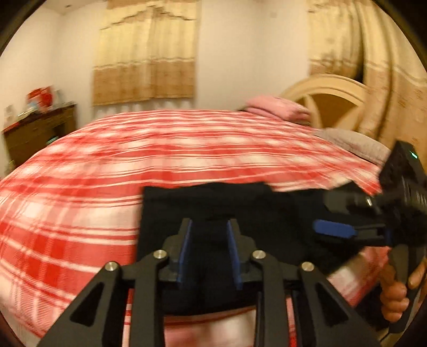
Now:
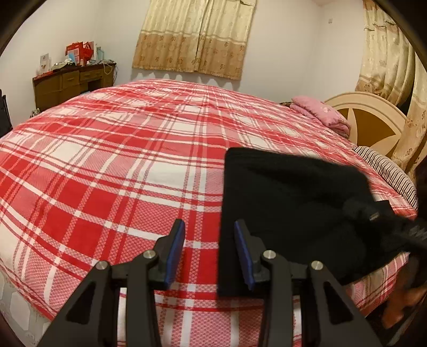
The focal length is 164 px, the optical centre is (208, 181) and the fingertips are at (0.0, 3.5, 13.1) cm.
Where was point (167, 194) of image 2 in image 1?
[102, 235]
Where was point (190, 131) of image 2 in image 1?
[129, 170]
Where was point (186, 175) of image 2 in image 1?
[116, 215]
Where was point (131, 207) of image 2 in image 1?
[78, 249]
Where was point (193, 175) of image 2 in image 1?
[121, 214]
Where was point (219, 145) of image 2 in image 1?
[148, 179]
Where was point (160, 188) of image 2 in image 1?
[97, 230]
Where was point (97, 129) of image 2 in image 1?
[54, 185]
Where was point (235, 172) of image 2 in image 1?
[148, 207]
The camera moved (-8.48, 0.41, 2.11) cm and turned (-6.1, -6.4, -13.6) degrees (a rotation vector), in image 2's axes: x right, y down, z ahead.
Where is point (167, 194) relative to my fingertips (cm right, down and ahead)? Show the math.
In image 1: (102, 235)
Lens distortion: too large to triangulate
Estimated depth: about 17.1 cm
Right of the camera = (x - centre x) * depth / focal length = (167 - 208) * 17.1 / 164 = -4.3 cm
Down from the camera = (y - centre y) * depth / focal length = (194 - 181) * 17.1 / 164 = 1.4 cm
From the fingertips = (right, down, depth) - fingertips = (-4.3, 1.4, 17.1) - (0.0, 3.5, 13.1) = (-4.3, -2.1, 4.0) cm
Between the fingers? no
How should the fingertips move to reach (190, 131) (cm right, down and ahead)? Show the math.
In image 1: (129, 170)
Lens distortion: too large to triangulate
Estimated depth: about 30.6 cm
Right of the camera: about -3.4 cm
Down from the camera: about -9.8 cm
From the fingertips = (right, down, depth) - fingertips = (-3.4, -9.8, 30.6) - (0.0, 3.5, 13.1) = (-3.4, -13.3, 17.5) cm
Between the fingers? no
